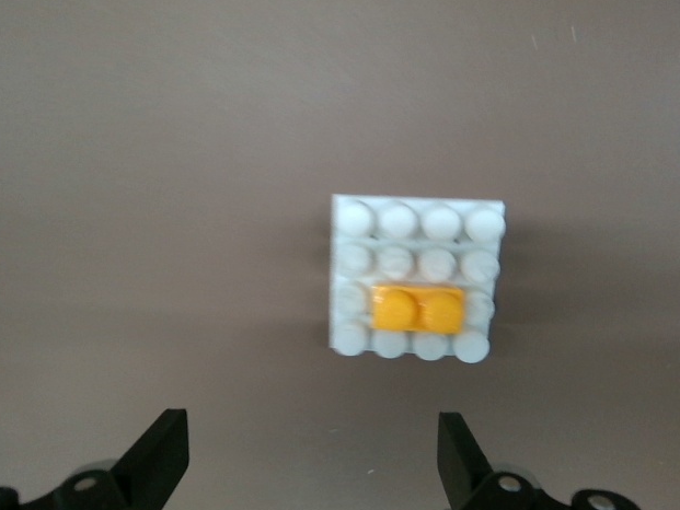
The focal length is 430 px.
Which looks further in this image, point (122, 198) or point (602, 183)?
point (122, 198)

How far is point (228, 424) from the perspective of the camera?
385 mm

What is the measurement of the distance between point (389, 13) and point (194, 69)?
0.478 ft

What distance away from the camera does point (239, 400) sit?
0.378 m

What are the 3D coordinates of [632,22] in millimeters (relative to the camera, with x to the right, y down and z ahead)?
(196, -156, 284)

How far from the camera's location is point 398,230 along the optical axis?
30.9cm

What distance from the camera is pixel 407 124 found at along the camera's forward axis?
311 mm

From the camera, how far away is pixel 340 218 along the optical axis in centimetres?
30.9

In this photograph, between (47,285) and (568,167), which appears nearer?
(568,167)

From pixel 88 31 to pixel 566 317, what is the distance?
1.397ft

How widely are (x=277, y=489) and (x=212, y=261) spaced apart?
9.01 inches

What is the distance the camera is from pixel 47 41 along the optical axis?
12.40 inches

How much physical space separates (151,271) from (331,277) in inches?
5.93

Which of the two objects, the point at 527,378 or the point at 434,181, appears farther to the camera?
the point at 527,378

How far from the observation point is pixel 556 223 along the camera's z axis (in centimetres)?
32.1

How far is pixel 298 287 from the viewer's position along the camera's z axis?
1.144 feet

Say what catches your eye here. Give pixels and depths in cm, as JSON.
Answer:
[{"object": "yellow block", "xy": [416, 310], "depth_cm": 29.8}]

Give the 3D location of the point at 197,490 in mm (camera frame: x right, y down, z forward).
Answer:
(-138, 229, 407)
